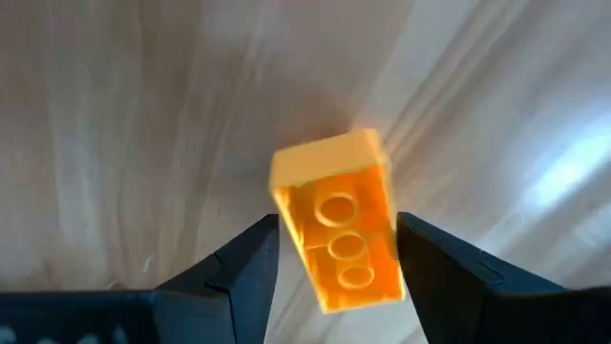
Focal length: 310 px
**Hey, how wide's the orange block, in centimetres?**
3.3

**How much distance separates the camera from the orange block, in centimetres?**
9.7

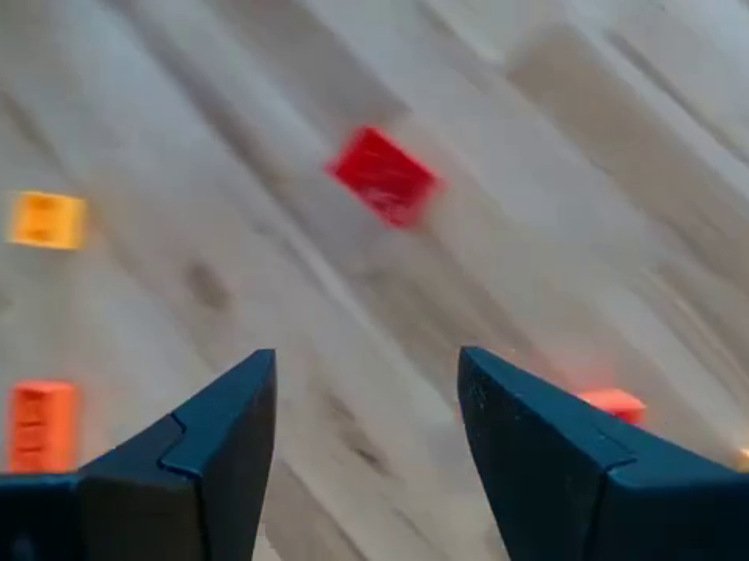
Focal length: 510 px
**Hey, how wide's the small red block, in centimetres?**
3.1

**How much distance separates the camera from the small red block, in centimetres?**
25.0

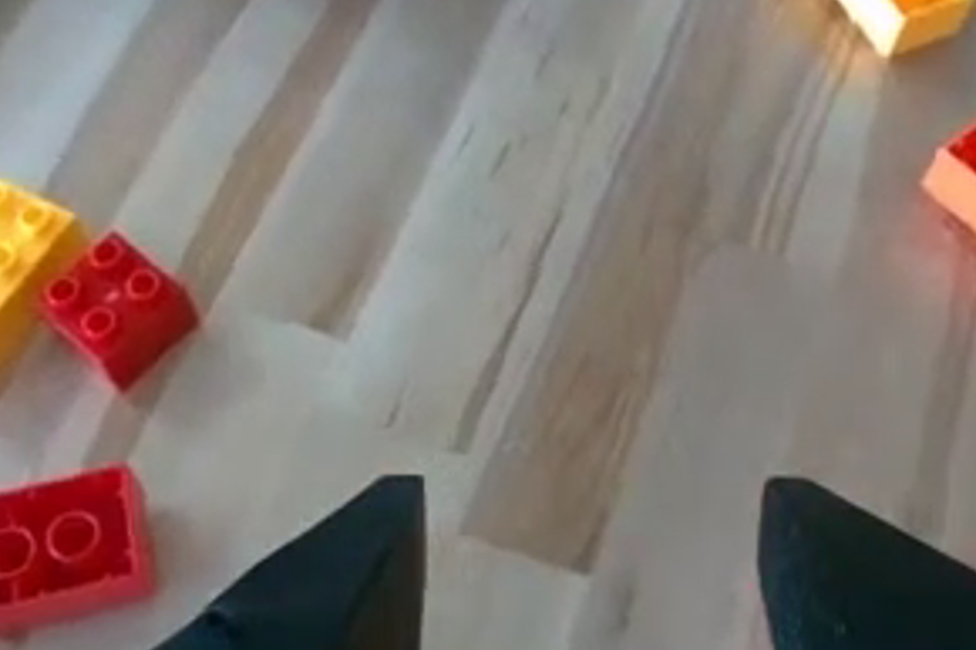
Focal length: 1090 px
**How much distance separates the camera from the small red block, in centimetres?**
31.5

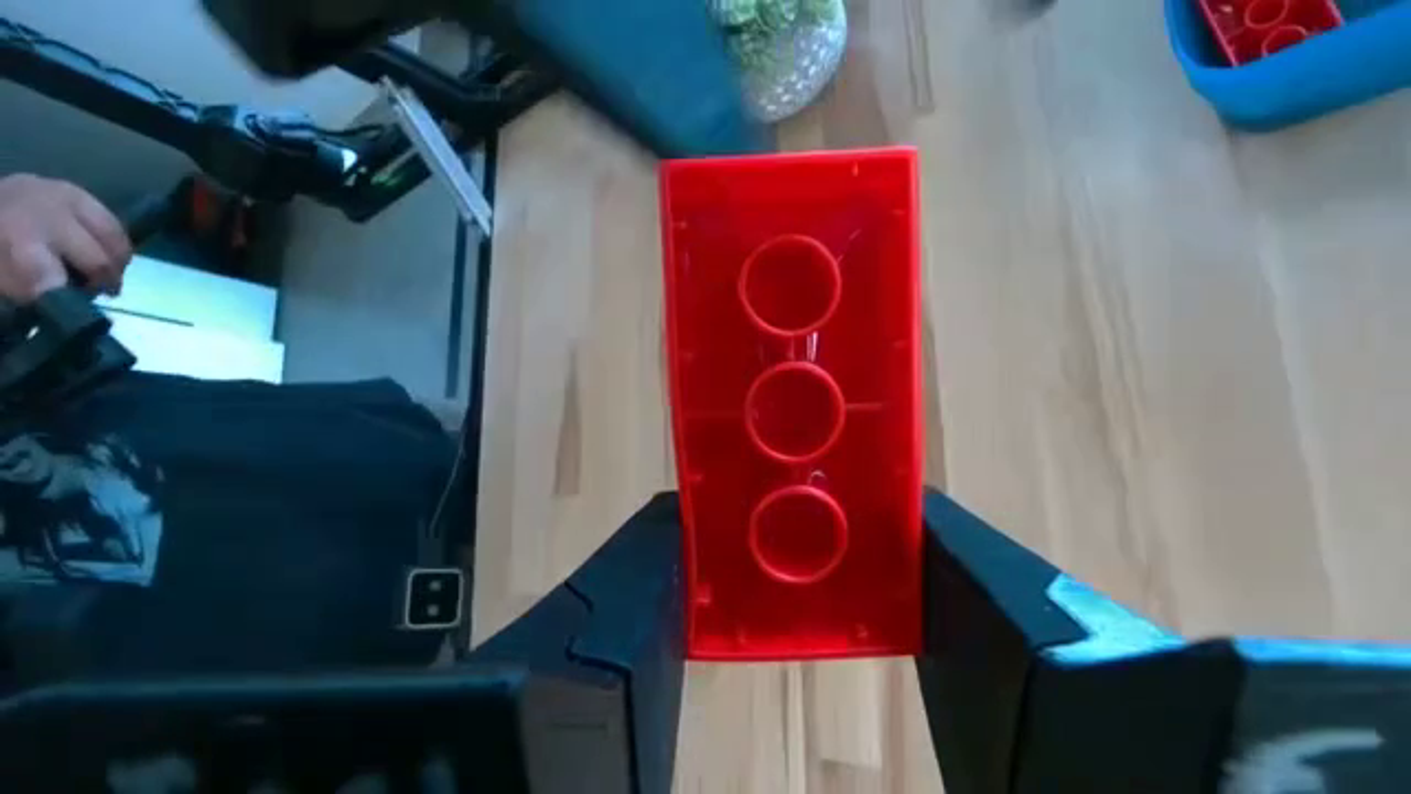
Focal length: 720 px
**How much distance separates the camera from the red brick, in centimetres?**
9.0

